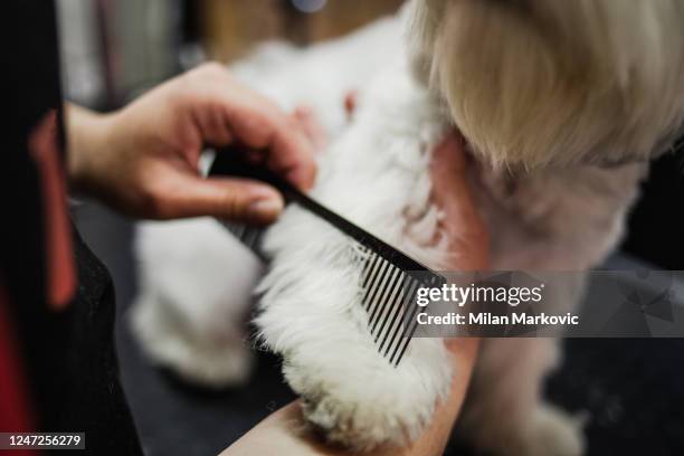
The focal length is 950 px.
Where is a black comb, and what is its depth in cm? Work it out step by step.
Pixel: (372, 252)
Opposite edges: (220, 149), (415, 316)
Span in the image = √((415 − 220)² + (316 − 149)²) = 257 px
Physical span ≈ 16.0 cm
Distance from the camera = focal length × physical span / span in the image = 950 × 16.0 / 257 = 59.1 cm
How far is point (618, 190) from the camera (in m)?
0.708
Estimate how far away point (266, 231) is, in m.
0.693
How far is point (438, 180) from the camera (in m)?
0.673
